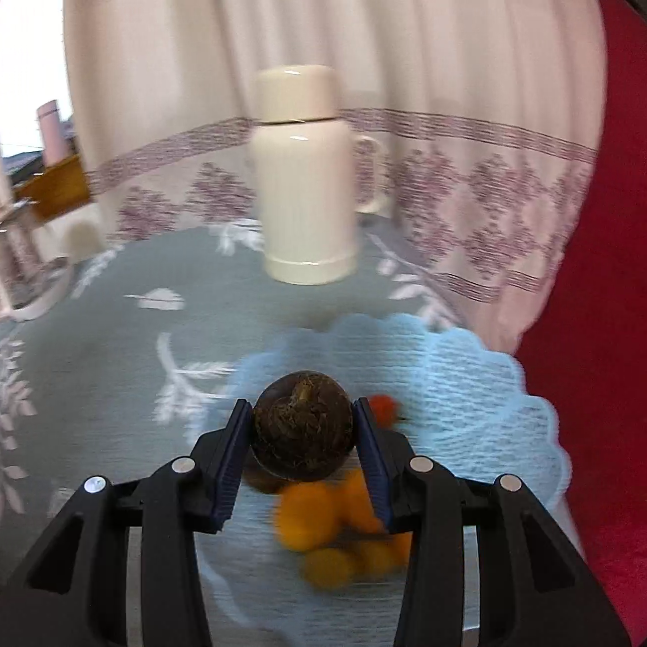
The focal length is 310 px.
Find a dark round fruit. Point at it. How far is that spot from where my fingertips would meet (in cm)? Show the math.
Where the fingertips would meet: at (304, 412), depth ≈ 12.9 cm
Dark round fruit: at (303, 439), depth ≈ 10.0 cm
Forward = object depth − fingertip depth = 10.0 − 12.9 = -2.9 cm
Right of the fingertips ≈ 0.0 cm
Down from the fingertips ≈ 0.2 cm
Distance = √(forward² + right² + down²) = √((-2.9)² + 0.0² + 0.2²) = 2.9 cm
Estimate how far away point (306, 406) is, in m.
0.104
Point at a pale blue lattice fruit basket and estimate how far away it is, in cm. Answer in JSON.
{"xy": [469, 412], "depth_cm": 18.7}
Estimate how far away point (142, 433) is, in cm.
21.9
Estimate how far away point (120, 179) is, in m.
0.454
